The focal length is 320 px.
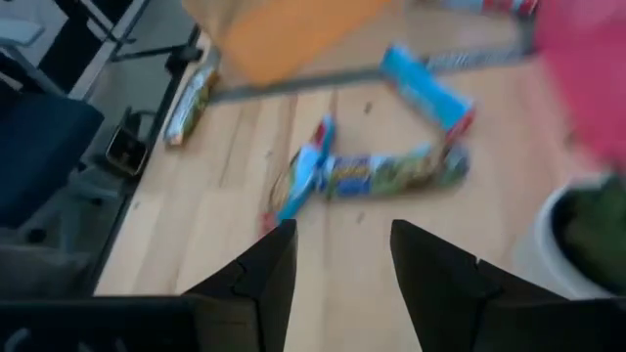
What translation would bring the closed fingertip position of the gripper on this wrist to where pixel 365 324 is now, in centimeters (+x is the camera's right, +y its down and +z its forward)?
(2.8, 9.1, 12.6)

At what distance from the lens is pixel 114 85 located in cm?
204.6

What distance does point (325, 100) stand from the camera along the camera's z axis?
0.36 meters

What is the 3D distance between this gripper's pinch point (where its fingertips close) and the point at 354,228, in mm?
170

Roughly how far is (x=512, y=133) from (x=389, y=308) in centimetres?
18.9

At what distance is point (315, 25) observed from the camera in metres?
0.38

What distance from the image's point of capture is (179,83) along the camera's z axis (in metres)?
0.45

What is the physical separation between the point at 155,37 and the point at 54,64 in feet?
2.23

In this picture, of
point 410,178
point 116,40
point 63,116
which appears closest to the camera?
point 410,178

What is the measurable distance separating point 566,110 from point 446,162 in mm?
127

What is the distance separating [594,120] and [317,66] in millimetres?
281

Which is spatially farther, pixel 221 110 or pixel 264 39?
pixel 221 110

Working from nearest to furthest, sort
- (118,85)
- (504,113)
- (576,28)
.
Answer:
(504,113)
(576,28)
(118,85)

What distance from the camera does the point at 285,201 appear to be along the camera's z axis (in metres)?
0.28

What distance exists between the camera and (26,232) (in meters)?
1.34

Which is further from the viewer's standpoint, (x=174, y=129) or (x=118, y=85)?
(x=118, y=85)

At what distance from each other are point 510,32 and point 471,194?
205 mm

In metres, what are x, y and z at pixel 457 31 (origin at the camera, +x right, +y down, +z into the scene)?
(0.165, -0.168, 0.361)

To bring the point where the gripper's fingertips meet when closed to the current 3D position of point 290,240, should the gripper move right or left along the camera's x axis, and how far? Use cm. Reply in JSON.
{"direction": "left", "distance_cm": 1.7}

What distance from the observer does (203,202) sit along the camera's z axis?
331 mm

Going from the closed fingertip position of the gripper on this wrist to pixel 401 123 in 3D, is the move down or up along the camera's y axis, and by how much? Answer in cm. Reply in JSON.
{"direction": "up", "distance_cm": 7.3}

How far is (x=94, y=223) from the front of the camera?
53.78 inches

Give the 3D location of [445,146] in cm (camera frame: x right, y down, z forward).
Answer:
(11.2, -2.7, 26.9)

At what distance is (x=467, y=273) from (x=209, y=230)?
28.2cm

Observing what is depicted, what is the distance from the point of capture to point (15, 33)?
3.332 ft

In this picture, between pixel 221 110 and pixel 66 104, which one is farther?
pixel 66 104

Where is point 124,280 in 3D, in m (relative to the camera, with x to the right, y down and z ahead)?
(-0.187, 0.101, 0.309)
